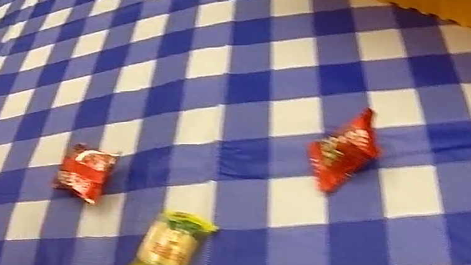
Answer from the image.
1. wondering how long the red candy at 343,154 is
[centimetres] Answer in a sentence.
In the real world, the longest dimension of the red candy at 343,154 is about 3.7 cm.
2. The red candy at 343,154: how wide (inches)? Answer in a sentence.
Measured across, the red candy at 343,154 comes to 0.8 in.
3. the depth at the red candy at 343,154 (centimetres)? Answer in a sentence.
The red candy at 343,154 has a depth from the camera of 22.2 cm.
